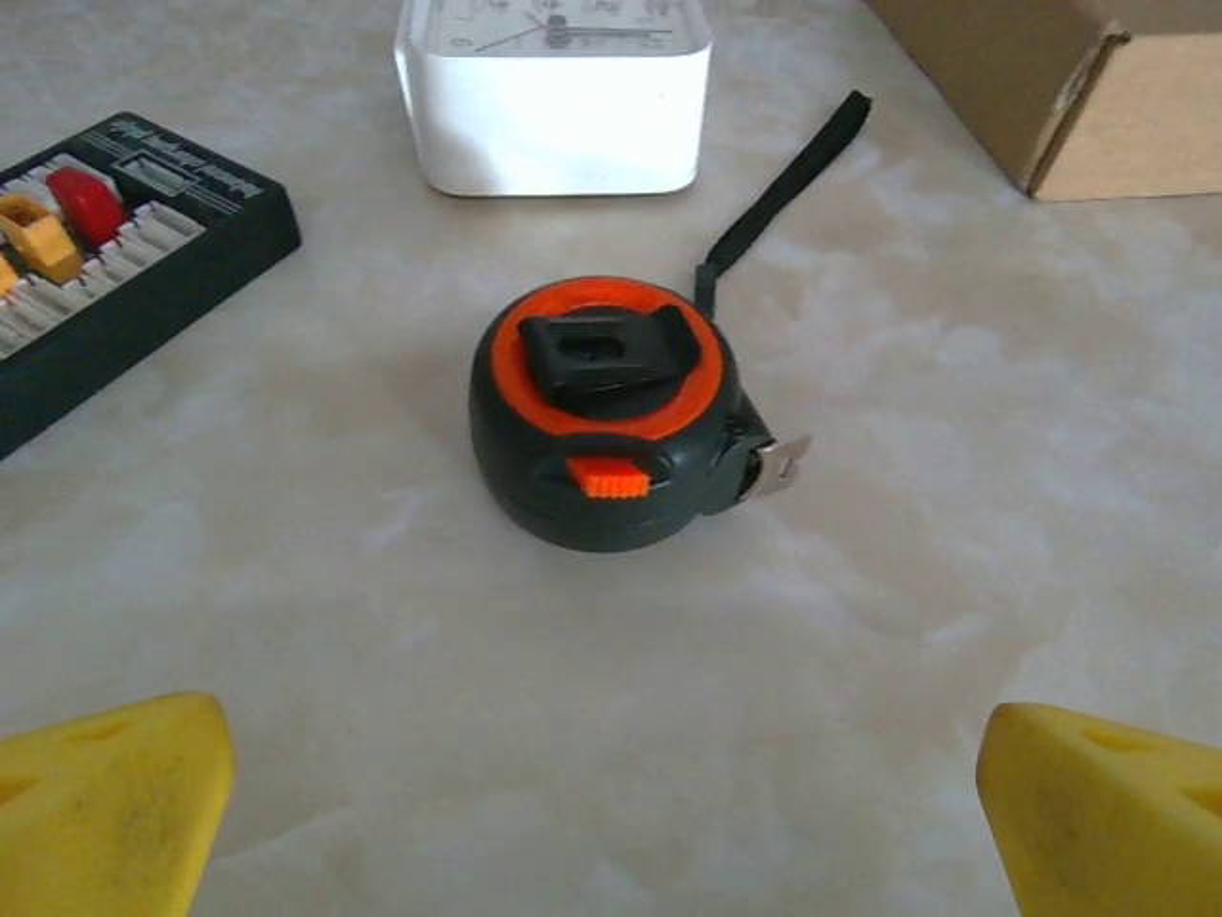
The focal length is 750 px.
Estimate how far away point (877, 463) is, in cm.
17.6
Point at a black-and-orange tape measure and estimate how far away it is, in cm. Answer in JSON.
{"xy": [602, 411], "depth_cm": 13.7}
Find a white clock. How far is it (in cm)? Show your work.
Pixel: (554, 86)
Edges: (403, 98), (705, 98)
Span in pixels = 705 − 403 = 302 px
True span ≈ 8.5 cm
Distance from the camera = focal length × true span / span in pixels = 750 × 8.5 / 302 = 21.1 cm
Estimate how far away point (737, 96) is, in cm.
27.1
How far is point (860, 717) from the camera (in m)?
0.140
